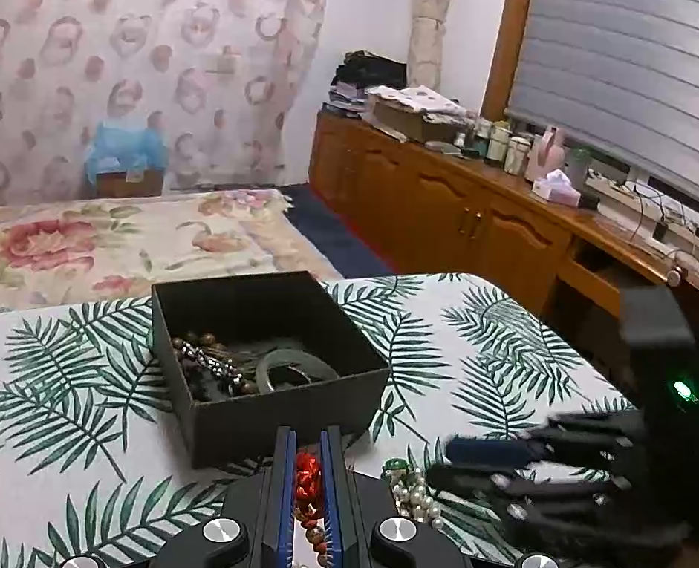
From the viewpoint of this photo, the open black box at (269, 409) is 0.25 metres away.
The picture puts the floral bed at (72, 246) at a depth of 1.00 metres.
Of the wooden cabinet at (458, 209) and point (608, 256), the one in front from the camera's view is point (608, 256).
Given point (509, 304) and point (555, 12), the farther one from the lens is point (555, 12).
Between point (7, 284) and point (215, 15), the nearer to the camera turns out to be point (7, 284).
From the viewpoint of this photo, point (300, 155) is 2.39 metres away.
